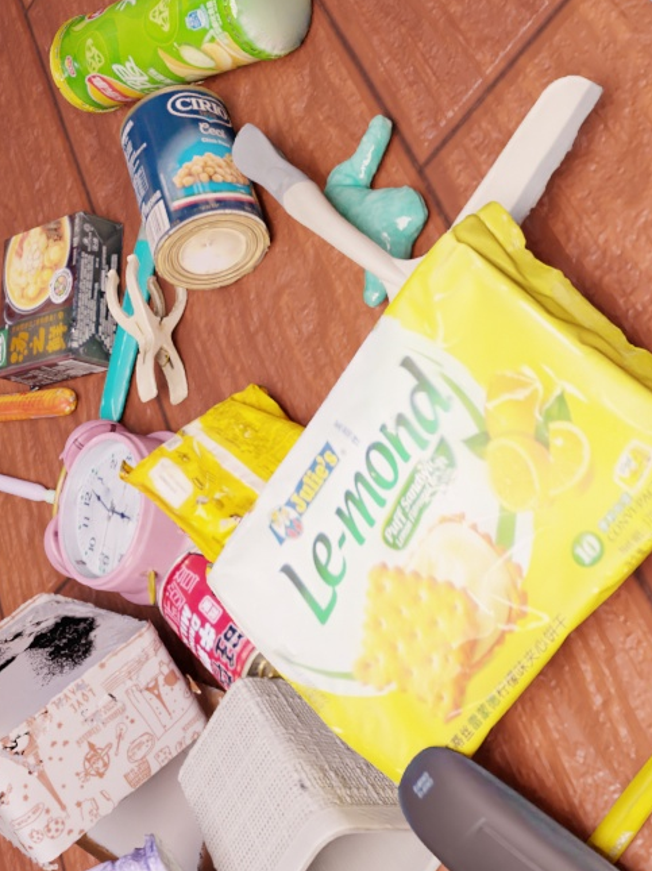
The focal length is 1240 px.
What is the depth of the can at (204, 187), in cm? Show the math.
Opposite edges: (157, 91), (222, 286)
Real size ≈ 13.2 cm
Size in the image = sqrt((222 - 157)^2 + (286 - 91)^2) = 206 px
Depth = focal length * real size / size in the image = 1240 * 13.2 / 206 = 79.5 cm
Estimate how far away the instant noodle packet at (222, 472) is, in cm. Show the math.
Opposite edges: (273, 397), (164, 513)
Real size ≈ 9.1 cm
Size in the image = sqrt((273 - 164)^2 + (513 - 397)^2) = 159 px
Depth = focal length * real size / size in the image = 1240 * 9.1 / 159 = 71.0 cm
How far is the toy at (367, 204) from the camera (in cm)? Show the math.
Opposite edges: (380, 115), (372, 306)
Real size ≈ 10.9 cm
Size in the image = sqrt((380 - 372)^2 + (306 - 115)^2) = 191 px
Depth = focal length * real size / size in the image = 1240 * 10.9 / 191 = 70.8 cm
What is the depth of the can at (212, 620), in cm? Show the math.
Opposite edges: (185, 553), (262, 677)
Real size ≈ 8.3 cm
Size in the image = sqrt((262 - 185)^2 + (677 - 553)^2) = 146 px
Depth = focal length * real size / size in the image = 1240 * 8.3 / 146 = 70.5 cm
